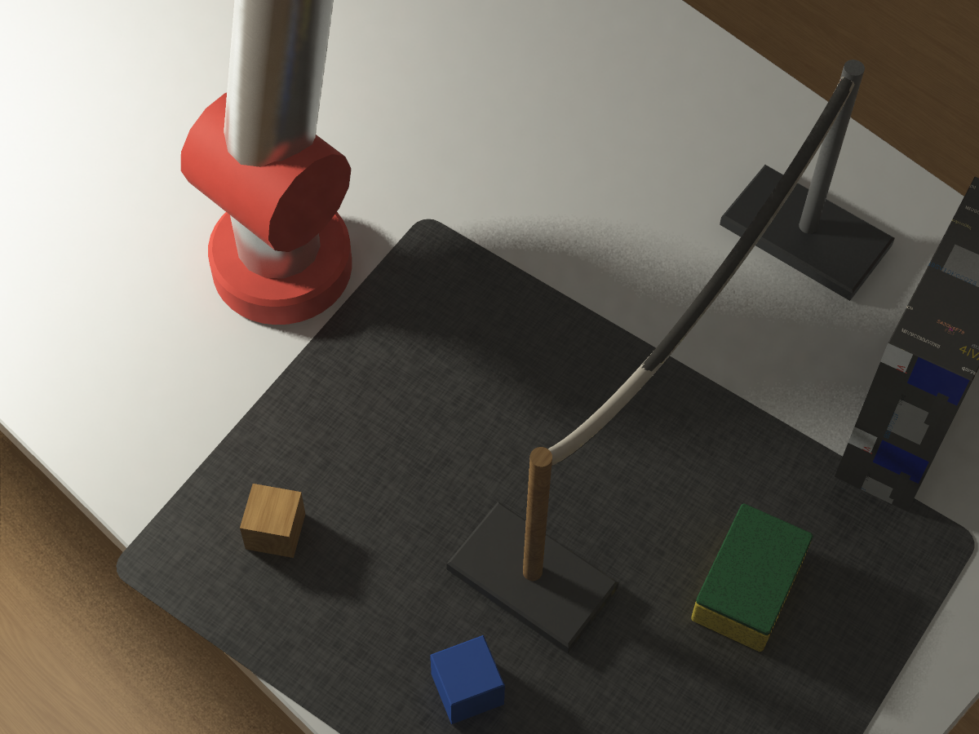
Question: Say which is nearer to the lens: the box at [922, 370] or the surface at [799, 255].
Answer: The box at [922, 370].

Question: How far from the camera would you say the cube at [467, 679] is, in m? Roughly is fine.
Answer: About 1.2 m.

Question: Ranking the block at [272, 520] and the surface at [493, 177] by distance from the camera, which comes out farther?
Answer: The surface at [493, 177].

Question: depth of the sponge at [751, 577]
Use m. Roughly is fine.
Answer: About 1.2 m.

Question: From where the camera is, is the surface at [880, 126] the more distant one compared to the surface at [554, 457]? True or false?
Answer: True.

Question: i need the depth for the surface at [627, 582]
Use m. Roughly is fine.
Answer: About 1.3 m.

